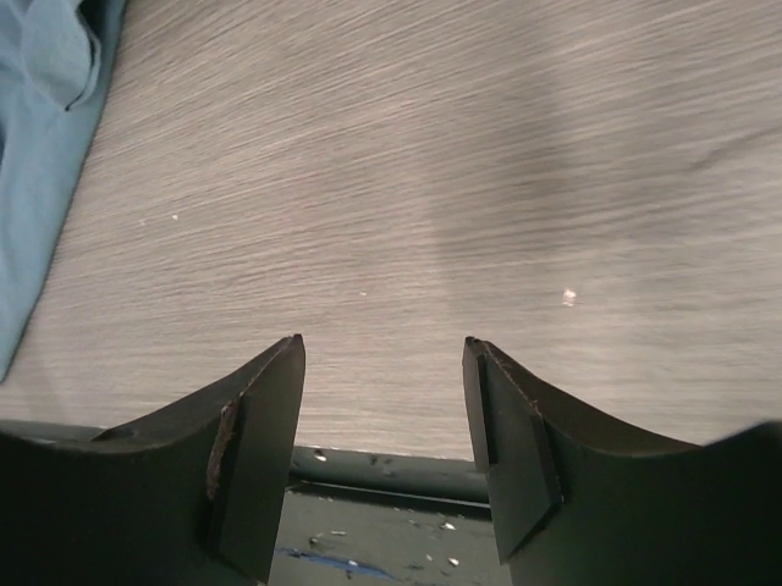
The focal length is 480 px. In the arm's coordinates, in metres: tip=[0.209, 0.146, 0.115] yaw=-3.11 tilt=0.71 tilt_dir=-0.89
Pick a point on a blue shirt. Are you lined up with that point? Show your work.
Blue shirt: at (32, 159)
Spot straight below the gripper: (483, 269)
Error right in the picture ≈ -0.352 m
Error up in the picture ≈ 0.043 m
Picture right, in the arm's axes = (cos(yaw), sin(yaw)) = (cos(-3.11), sin(-3.11)) = (-1.000, -0.032)
Picture up, in the arm's axes = (-sin(yaw), cos(yaw)) = (0.032, -1.000)
Move = error right × picture right + error up × picture up = -0.352 × (-1.000, -0.032) + 0.043 × (0.032, -1.000) = (0.353, -0.032) m
Goal = tip + move = (0.209, 0.146) + (0.353, -0.032) = (0.562, 0.114) m
Length of the move = √(0.353² + (-0.032)²) = 0.354 m
Lined up (within 0.02 m)? 0.354 ≥ 0.02, so no
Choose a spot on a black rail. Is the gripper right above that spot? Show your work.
Black rail: at (391, 470)
Spot straight below the gripper: (483, 269)
Error right in the picture ≈ -0.054 m
Error up in the picture ≈ -0.146 m
Picture right, in the arm's axes = (cos(yaw), sin(yaw)) = (cos(-3.11), sin(-3.11)) = (-1.000, -0.032)
Picture up, in the arm's axes = (-sin(yaw), cos(yaw)) = (0.032, -1.000)
Move = error right × picture right + error up × picture up = -0.054 × (-1.000, -0.032) + (-0.146) × (0.032, -1.000) = (0.049, 0.148) m
Goal = tip + move = (0.209, 0.146) + (0.049, 0.148) = (0.258, 0.294) m
Length of the move = √(0.049² + 0.148²) = 0.156 m
Lined up (within 0.02 m)? 0.156 ≥ 0.02, so no
